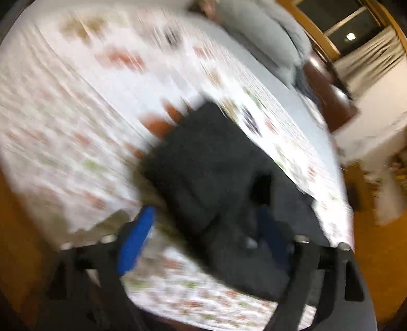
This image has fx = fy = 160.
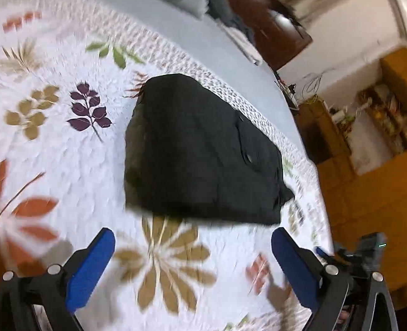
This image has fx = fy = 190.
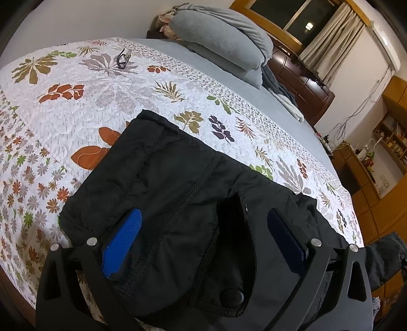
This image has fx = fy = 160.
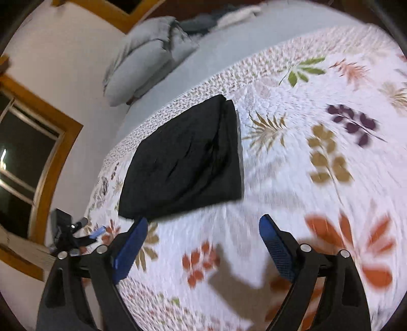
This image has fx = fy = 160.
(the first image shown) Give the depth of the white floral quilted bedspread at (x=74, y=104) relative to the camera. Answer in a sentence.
The white floral quilted bedspread at (x=74, y=104) is at a depth of 128 millimeters.

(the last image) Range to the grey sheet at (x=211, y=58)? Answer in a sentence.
Relative to the camera, the grey sheet at (x=211, y=58) sits at a depth of 570 millimeters.

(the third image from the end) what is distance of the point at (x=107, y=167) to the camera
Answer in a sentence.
The picture puts the point at (x=107, y=167) at a depth of 209 millimeters.

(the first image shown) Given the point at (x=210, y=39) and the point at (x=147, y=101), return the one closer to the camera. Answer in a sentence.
The nearer to the camera, of the point at (x=210, y=39) and the point at (x=147, y=101), is the point at (x=147, y=101).

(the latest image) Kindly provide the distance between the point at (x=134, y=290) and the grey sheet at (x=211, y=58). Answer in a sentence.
A string stretched from the point at (x=134, y=290) to the grey sheet at (x=211, y=58) would measure 888 millimeters.

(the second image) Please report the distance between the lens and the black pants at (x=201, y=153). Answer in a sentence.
The black pants at (x=201, y=153) appear at a camera distance of 227 millimeters.

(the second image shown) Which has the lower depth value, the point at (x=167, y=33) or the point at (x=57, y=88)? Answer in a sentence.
Out of the point at (x=167, y=33) and the point at (x=57, y=88), closest to the camera is the point at (x=57, y=88).

